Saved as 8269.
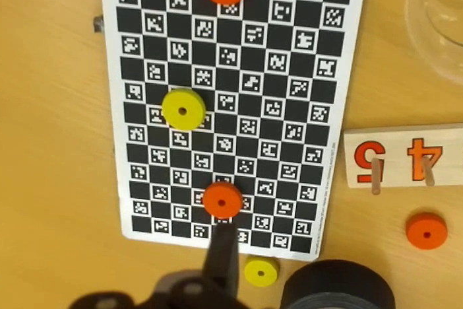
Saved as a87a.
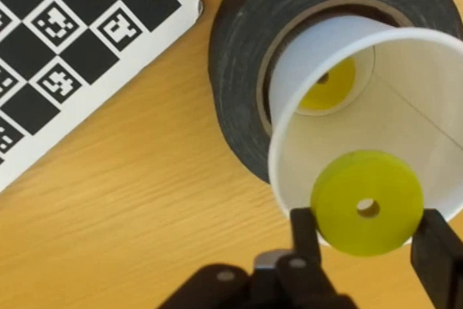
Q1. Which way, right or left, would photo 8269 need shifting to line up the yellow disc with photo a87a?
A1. right

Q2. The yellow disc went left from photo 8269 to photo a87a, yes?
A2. no

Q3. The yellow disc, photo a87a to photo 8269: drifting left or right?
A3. left

